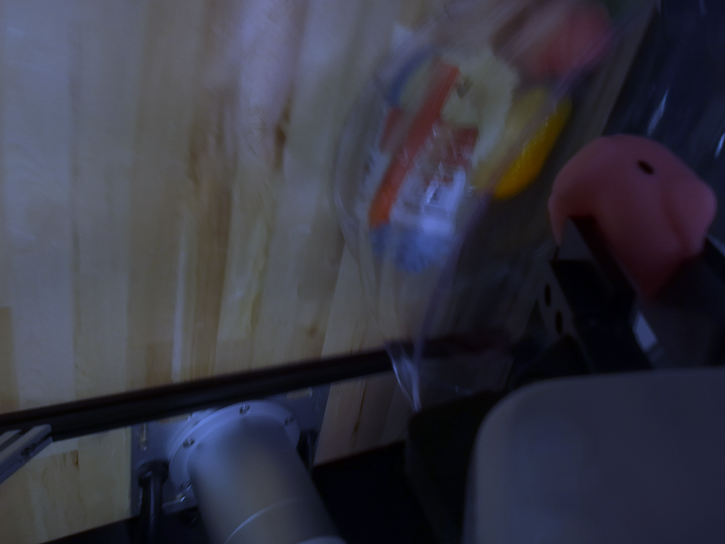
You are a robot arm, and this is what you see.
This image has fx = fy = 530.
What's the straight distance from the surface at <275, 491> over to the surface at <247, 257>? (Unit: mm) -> 196 mm
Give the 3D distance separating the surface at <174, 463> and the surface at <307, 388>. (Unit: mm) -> 137 mm
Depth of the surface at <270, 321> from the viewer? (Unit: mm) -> 492 mm
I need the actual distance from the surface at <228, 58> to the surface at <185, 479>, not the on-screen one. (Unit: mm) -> 367 mm
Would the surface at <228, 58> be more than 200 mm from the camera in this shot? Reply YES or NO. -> YES
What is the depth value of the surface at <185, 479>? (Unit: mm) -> 503 mm
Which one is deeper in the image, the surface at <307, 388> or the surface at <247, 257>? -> The surface at <307, 388>
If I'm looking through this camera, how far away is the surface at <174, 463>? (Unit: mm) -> 509 mm
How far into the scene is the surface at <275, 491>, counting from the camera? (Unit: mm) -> 452 mm
